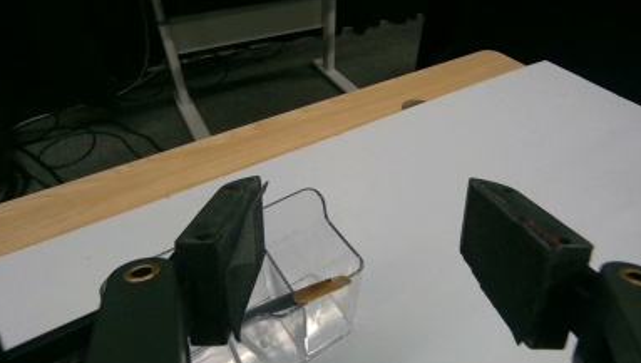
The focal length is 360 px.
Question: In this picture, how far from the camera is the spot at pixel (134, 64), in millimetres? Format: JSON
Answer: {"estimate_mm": 1679}

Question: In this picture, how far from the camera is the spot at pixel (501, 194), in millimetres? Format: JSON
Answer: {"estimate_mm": 88}

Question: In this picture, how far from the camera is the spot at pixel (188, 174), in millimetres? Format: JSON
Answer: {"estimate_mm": 414}

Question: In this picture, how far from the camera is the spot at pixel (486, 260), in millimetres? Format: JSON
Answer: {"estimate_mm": 89}

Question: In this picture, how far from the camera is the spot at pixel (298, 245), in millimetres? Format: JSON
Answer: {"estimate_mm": 257}

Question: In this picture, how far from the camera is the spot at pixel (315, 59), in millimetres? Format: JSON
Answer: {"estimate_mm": 1977}

